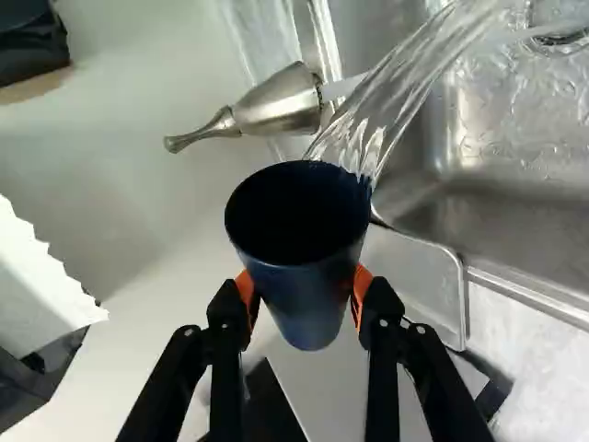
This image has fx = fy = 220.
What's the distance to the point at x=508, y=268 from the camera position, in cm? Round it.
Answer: 28
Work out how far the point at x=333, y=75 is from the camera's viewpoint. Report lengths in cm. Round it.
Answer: 35
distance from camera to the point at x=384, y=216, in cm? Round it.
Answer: 43
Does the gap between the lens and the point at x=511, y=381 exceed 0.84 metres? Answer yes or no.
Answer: No
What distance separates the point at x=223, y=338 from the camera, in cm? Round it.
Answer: 12
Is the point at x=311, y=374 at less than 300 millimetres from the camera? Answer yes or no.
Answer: No
